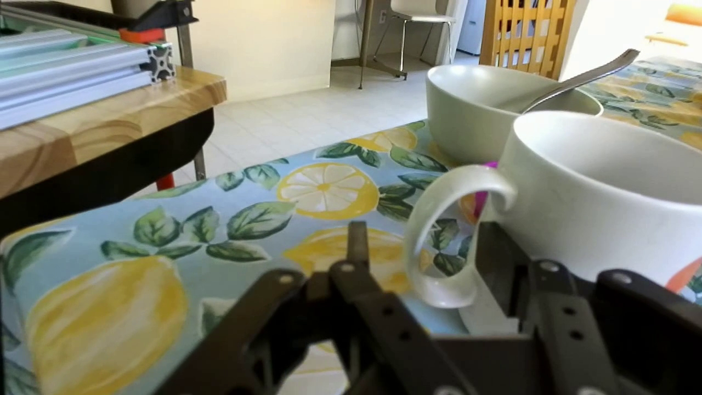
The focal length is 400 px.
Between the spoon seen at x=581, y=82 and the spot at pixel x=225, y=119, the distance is 2.134 meters.
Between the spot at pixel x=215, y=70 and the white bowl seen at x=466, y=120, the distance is 2.317 meters.
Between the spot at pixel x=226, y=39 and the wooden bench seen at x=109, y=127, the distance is 2.208 meters.
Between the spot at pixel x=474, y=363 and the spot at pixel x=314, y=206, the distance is 0.197 meters.
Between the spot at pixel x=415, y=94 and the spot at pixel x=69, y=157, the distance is 2.965 meters.
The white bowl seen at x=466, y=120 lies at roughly 0.311 meters from the camera.
